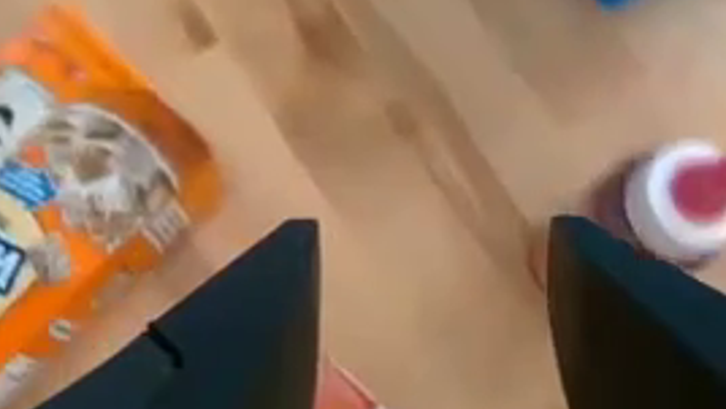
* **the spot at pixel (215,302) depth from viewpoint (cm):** 8.3
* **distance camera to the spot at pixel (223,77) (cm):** 31.5
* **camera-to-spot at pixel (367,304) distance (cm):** 30.0
